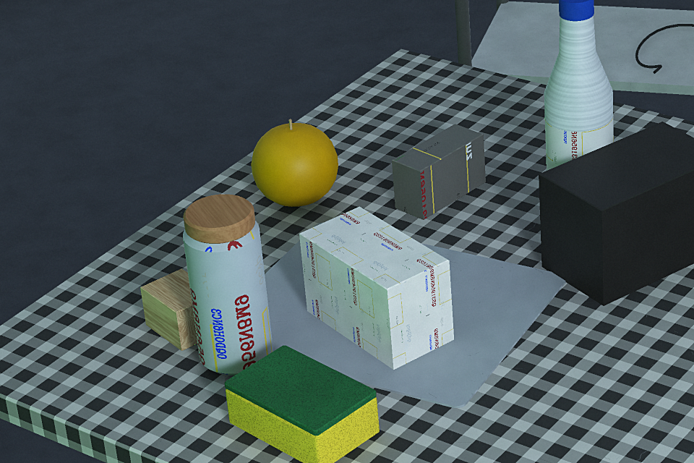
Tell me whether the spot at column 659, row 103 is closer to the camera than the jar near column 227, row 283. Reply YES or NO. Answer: NO
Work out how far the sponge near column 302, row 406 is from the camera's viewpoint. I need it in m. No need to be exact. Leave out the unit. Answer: 1.6
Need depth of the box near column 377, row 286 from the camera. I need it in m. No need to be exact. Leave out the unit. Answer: 1.7
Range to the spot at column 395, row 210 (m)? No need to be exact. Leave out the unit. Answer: 2.0
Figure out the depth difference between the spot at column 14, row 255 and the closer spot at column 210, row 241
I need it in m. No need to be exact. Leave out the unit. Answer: 1.8
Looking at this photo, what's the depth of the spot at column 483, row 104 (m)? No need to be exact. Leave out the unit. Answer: 2.1
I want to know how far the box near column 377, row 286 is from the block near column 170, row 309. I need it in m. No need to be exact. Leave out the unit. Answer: 0.2
